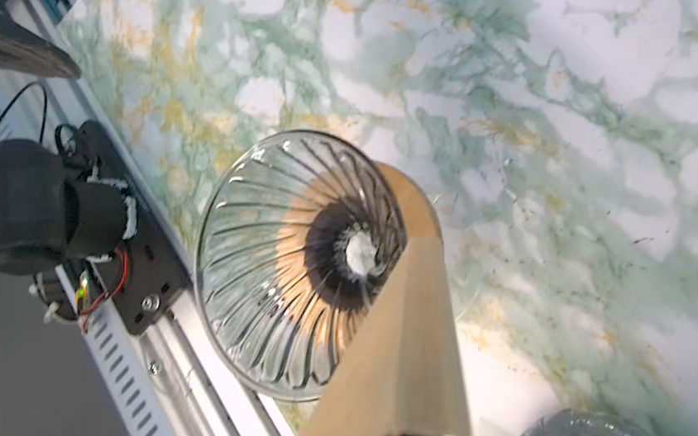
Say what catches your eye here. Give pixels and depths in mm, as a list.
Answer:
- dripper [290,269]: 327 mm
- brown paper coffee filter [394,370]: 94 mm

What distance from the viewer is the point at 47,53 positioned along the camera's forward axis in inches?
6.90

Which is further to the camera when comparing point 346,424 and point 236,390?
point 236,390

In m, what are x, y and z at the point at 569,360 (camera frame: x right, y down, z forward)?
(0.148, 0.085, 0.381)

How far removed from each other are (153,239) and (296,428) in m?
0.200

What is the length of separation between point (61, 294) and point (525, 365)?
0.435 m

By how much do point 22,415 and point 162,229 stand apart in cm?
21.6

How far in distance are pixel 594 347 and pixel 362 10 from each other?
29.8cm

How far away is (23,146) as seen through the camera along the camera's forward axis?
435 millimetres

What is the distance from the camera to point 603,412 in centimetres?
37.3

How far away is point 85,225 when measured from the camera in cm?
49.0

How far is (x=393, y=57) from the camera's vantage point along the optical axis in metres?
0.441

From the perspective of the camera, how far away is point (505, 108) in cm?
40.1

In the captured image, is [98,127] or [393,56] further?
[98,127]

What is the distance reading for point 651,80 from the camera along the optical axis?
0.357 meters

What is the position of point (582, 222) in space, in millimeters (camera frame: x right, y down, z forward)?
(162, 1, 377)

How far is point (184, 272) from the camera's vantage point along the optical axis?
0.523 m
